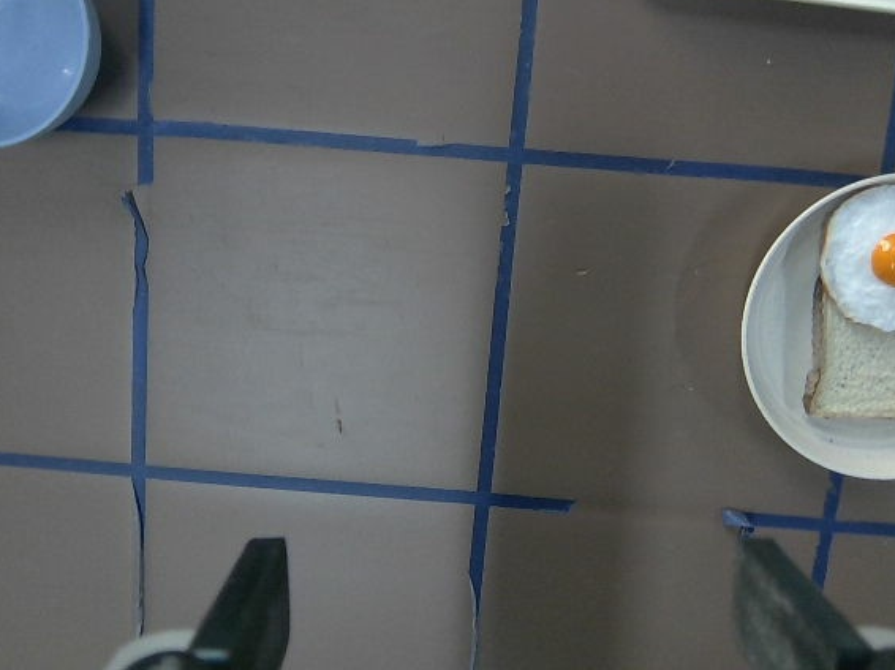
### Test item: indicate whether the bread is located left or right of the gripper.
right

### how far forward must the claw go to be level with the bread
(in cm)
approx. 31.0 centimetres

